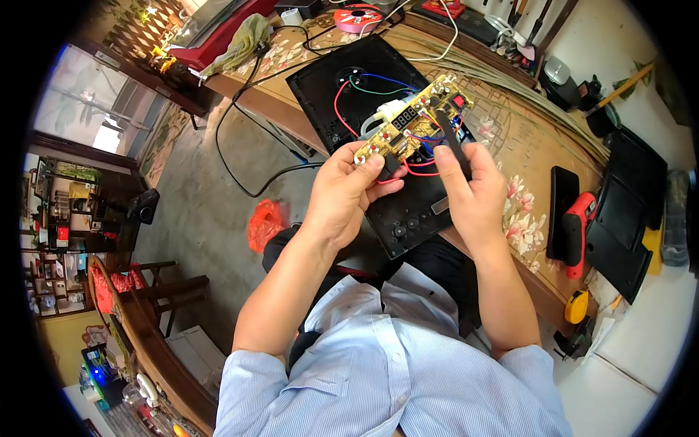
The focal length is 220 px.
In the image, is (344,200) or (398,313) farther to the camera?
(398,313)

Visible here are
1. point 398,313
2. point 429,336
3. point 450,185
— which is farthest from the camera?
point 398,313

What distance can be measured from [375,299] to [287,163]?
0.978 metres

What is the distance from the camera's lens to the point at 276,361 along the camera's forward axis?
0.253m

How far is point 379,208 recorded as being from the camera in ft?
1.010

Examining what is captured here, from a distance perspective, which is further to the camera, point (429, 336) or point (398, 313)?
point (398, 313)

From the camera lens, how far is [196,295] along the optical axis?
1.197 m

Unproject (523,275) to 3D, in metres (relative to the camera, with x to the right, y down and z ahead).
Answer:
(0.268, 0.087, 0.296)

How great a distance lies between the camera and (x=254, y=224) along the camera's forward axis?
107.0cm

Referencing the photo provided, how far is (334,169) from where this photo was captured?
9.57 inches

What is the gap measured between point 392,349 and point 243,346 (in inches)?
8.15

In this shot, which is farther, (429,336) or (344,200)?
(429,336)

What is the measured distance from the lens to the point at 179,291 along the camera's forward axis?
49.49 inches

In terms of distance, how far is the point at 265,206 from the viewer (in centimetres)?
106.9

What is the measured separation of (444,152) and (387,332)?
0.770 ft

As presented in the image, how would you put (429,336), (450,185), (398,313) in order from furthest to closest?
(398,313)
(429,336)
(450,185)

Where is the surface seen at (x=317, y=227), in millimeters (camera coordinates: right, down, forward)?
(-47, 5, 230)

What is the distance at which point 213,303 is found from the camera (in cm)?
115.5

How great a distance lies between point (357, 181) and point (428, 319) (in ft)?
0.962

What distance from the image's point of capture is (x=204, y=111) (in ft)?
3.855

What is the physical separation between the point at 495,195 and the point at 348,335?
0.870ft

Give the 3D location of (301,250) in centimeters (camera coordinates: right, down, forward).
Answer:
(-6.6, 3.0, 23.6)

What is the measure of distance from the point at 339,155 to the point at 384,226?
0.112m
